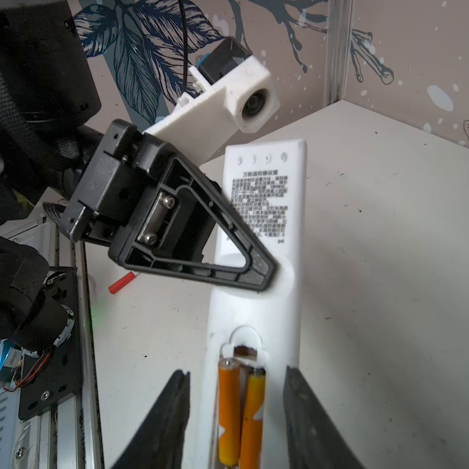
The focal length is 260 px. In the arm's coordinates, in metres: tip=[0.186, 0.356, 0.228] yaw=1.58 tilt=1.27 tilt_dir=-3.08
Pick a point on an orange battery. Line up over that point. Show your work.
Orange battery: at (256, 378)
Where the gripper would land: (247, 410)
Error right in the picture: about 0.005 m
Error up in the picture: about 0.010 m
Picture right, in the arm's axes = (cos(yaw), sin(yaw)) = (cos(1.58), sin(1.58)) = (-0.009, 1.000)
Picture up, in the arm's axes = (-sin(yaw), cos(yaw)) = (-1.000, -0.009)
Move = error right * picture right + error up * picture up = 0.005 * (-0.009, 1.000) + 0.010 * (-1.000, -0.009) = (-0.010, 0.005) m
New position = tip + move = (0.186, 0.356) + (-0.010, 0.005) = (0.176, 0.361) m
Distance to move = sqrt((-0.010)^2 + 0.005^2) = 0.011 m
Lined up before moving (within 0.02 m)? 0.011 < 0.02, so yes
